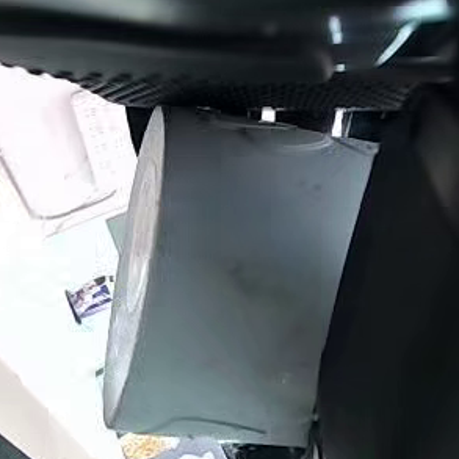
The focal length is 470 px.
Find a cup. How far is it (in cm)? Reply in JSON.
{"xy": [237, 276], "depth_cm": 7.9}
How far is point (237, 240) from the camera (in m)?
0.080
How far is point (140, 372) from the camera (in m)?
0.080
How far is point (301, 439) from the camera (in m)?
0.081
